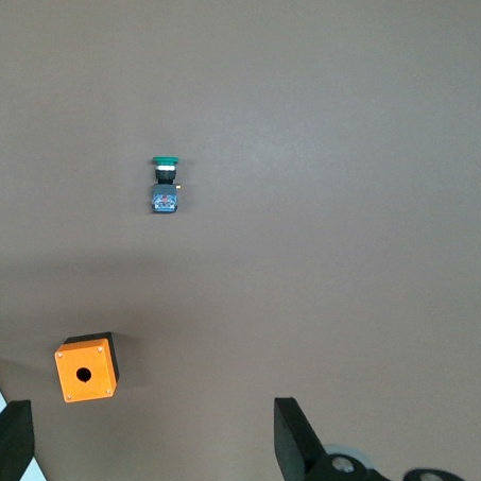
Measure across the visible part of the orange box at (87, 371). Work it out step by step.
Physical span ≈ 9.3 cm
Opposite edges: (81, 336), (92, 398)
Span in pixels = √((92 − 81)² + (398 − 336)²) = 63 px
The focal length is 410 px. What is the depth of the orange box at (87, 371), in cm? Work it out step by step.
Distance from the camera = focal length × physical span / span in pixels = 410 × 9.3 / 63 = 60.5 cm
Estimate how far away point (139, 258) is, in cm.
62.7
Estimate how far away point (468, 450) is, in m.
0.665
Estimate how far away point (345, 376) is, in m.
0.649
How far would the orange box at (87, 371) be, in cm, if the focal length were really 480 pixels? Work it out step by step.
Distance from the camera = focal length × physical span / span in pixels = 480 × 9.3 / 63 = 70.9 cm
